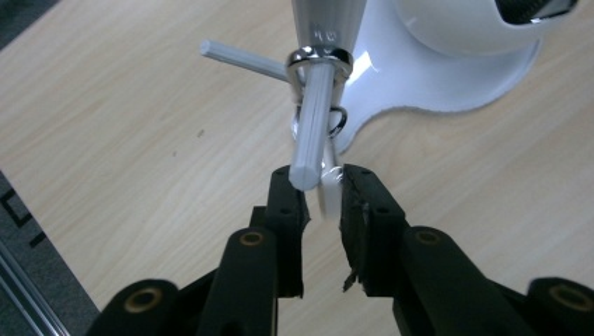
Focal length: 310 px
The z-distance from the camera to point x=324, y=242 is 11.3 in.
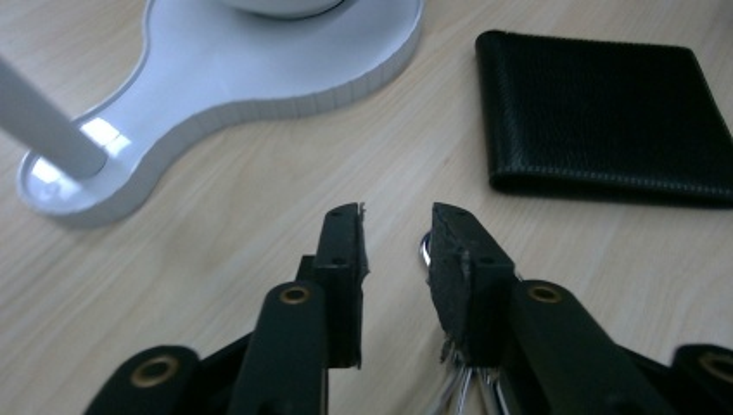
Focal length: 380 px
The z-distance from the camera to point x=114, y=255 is 6.6 in.
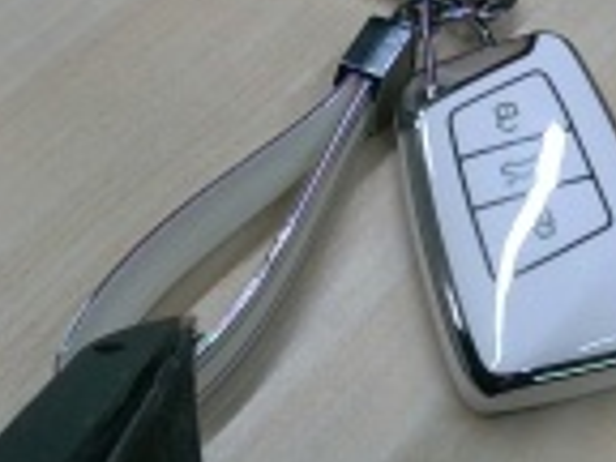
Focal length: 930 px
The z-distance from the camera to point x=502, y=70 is 6.7 in.
